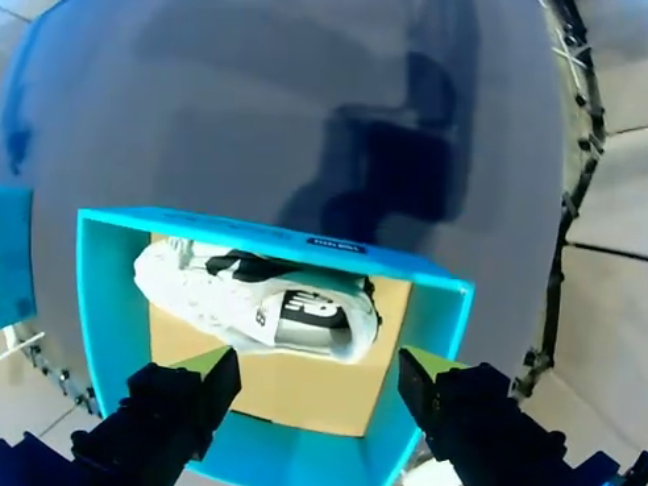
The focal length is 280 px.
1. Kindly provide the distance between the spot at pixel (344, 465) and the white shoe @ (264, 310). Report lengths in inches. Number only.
10.5
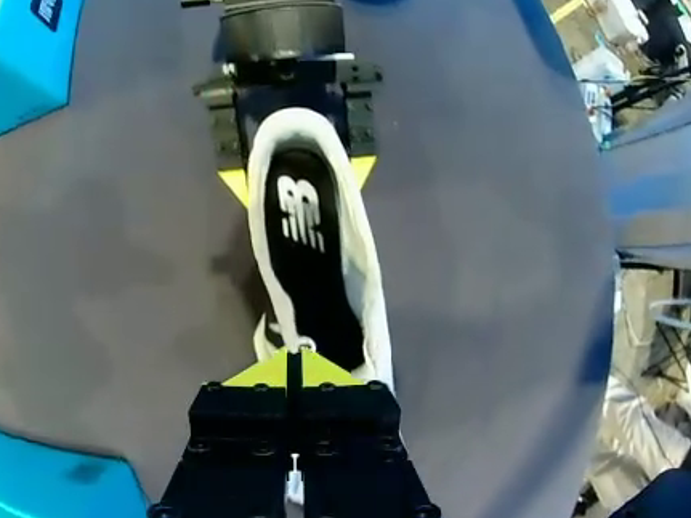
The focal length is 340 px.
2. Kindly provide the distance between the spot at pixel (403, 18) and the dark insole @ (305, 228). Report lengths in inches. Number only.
10.3
